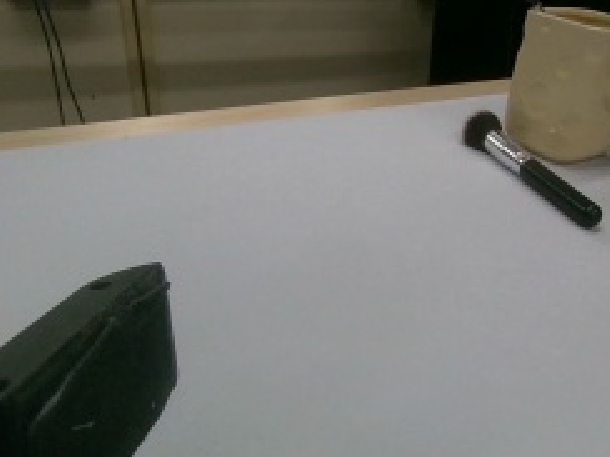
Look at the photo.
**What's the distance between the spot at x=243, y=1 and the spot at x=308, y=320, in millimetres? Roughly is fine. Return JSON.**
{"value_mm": 1475}

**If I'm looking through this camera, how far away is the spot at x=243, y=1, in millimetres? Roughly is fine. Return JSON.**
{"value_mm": 1559}

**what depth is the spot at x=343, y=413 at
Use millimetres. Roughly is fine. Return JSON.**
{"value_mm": 210}

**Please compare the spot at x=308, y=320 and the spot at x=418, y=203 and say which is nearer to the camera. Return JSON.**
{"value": "spot at x=308, y=320"}

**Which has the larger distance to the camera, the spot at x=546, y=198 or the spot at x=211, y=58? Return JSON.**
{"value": "spot at x=211, y=58"}

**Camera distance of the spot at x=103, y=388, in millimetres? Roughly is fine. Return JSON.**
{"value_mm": 72}

